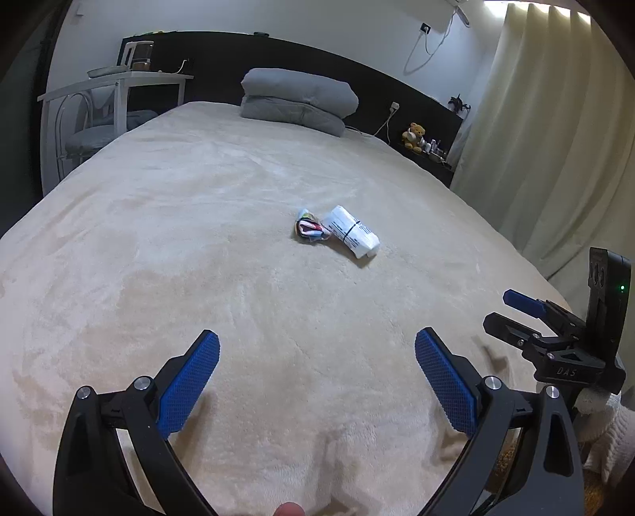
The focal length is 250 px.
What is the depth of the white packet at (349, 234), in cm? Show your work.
Physical size ~ 3.5 cm
Endpoints: (343, 242), (361, 223)
Size in the image = sqrt((361 - 343)**2 + (242 - 223)**2) = 26 px
Distance from the camera = focal length * physical size / size in the image = 250 * 3.5 / 26 = 33.7 cm
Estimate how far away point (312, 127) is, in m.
1.252
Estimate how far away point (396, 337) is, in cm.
24.0
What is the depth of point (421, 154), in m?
1.843
